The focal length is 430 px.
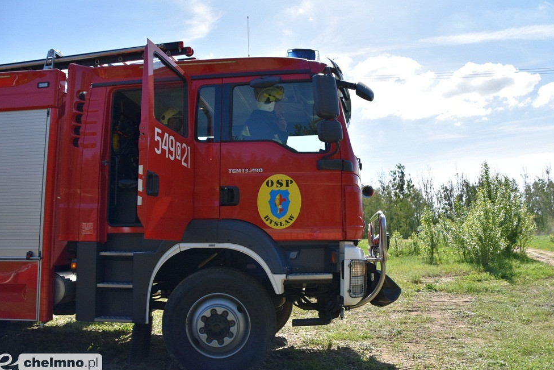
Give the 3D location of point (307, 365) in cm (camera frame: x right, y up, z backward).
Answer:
(33, -191, -457)

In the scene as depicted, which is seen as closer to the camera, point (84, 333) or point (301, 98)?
point (301, 98)

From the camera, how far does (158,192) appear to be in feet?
12.8

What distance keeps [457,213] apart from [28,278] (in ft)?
48.2

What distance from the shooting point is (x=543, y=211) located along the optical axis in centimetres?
2928

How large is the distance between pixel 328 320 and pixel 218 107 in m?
2.51

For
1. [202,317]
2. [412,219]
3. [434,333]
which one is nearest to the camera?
[202,317]

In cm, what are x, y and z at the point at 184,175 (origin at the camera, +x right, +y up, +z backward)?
(-93, 9, -433)

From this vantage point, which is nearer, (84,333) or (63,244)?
(63,244)

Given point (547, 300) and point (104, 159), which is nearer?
point (104, 159)

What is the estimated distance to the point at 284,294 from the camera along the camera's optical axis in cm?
460

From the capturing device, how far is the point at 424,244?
1460 cm

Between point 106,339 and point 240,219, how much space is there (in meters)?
3.09

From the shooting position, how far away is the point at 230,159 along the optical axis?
4444mm

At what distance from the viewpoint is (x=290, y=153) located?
4.35 metres

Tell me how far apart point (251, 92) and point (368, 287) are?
2474 mm

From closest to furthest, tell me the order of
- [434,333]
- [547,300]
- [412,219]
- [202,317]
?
1. [202,317]
2. [434,333]
3. [547,300]
4. [412,219]

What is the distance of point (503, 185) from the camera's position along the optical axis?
13674mm

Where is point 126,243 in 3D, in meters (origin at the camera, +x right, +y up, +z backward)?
(-1.58, -0.61, -4.56)

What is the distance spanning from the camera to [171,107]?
14.5ft

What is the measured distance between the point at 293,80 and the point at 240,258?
6.40 ft

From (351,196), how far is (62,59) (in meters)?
3.93

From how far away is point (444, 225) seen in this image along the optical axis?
16.6 m
